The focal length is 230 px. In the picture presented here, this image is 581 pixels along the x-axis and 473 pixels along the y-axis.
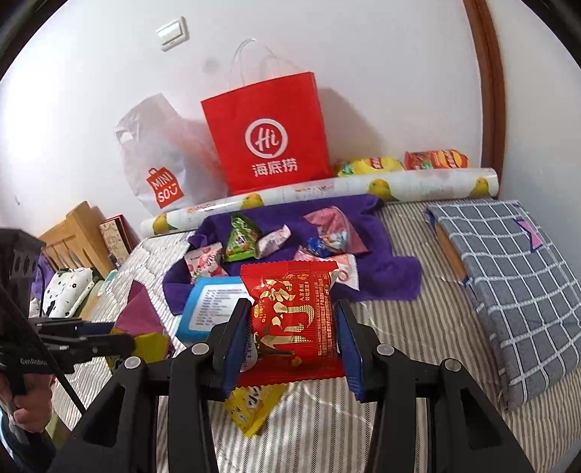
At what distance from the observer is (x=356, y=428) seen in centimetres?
15.2

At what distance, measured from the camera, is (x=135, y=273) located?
0.439 meters

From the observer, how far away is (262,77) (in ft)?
1.533

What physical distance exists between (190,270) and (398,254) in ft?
1.104

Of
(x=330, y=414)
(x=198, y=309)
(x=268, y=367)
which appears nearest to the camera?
(x=268, y=367)

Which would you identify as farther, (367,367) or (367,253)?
(367,253)

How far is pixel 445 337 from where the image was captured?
0.200 meters

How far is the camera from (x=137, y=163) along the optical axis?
1.468 ft

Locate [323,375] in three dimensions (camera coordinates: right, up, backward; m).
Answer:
(0.015, -0.062, -0.091)

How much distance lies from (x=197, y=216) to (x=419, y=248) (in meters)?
0.442

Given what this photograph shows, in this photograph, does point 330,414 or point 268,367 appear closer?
point 268,367

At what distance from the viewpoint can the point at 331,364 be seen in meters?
0.091

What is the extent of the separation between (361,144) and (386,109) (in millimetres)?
116

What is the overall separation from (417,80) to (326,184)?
1.237ft

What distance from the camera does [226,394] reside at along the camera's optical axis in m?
0.062

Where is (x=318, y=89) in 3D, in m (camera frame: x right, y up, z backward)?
(0.066, 0.352, -0.474)

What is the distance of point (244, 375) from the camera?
3.52 inches
